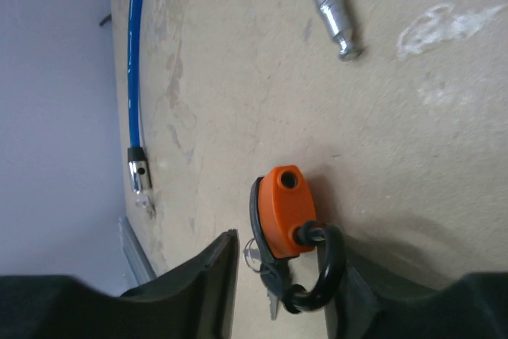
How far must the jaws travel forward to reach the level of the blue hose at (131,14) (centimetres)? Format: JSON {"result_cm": 30.3}
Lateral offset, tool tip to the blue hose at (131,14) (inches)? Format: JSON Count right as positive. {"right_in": -7.0}
